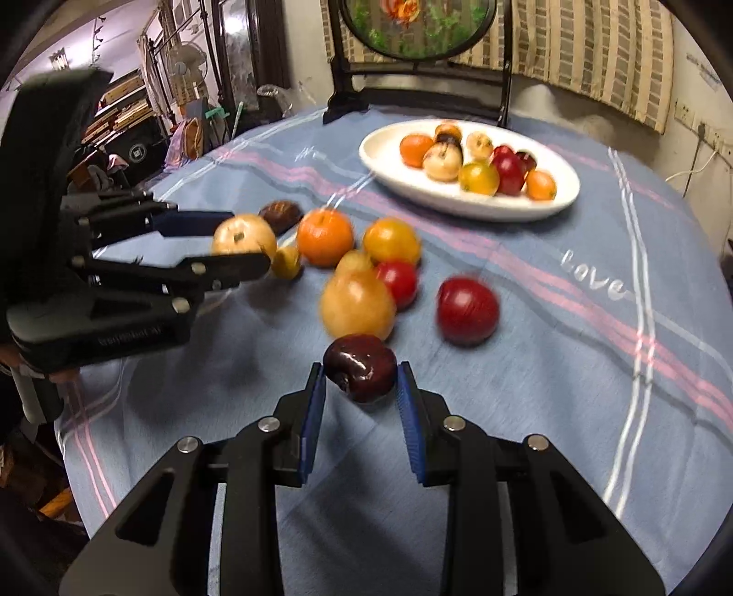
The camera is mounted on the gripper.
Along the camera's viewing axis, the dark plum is 11.0 centimeters out.
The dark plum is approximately 3.2 centimeters in width.
